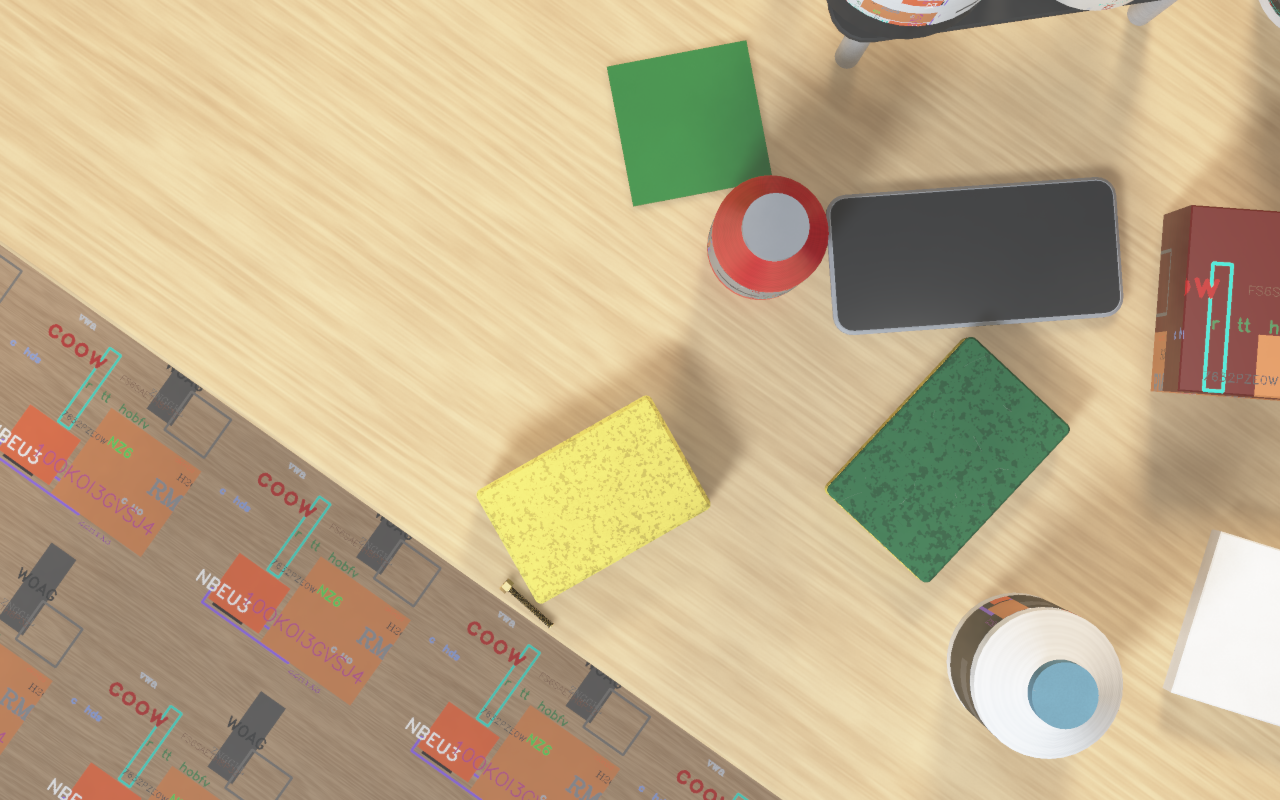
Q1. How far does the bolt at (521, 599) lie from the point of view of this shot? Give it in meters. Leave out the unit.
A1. 1.26

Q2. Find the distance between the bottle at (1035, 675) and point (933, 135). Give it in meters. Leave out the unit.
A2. 0.30

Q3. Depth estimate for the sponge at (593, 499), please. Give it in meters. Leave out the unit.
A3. 1.23

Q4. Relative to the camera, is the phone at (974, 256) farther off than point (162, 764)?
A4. no

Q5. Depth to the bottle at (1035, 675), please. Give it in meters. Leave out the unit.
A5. 1.12

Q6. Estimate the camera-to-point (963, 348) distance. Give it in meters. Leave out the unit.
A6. 1.24

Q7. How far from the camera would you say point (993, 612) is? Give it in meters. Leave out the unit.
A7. 1.21

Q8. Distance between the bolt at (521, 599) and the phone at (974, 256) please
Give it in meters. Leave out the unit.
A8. 0.29

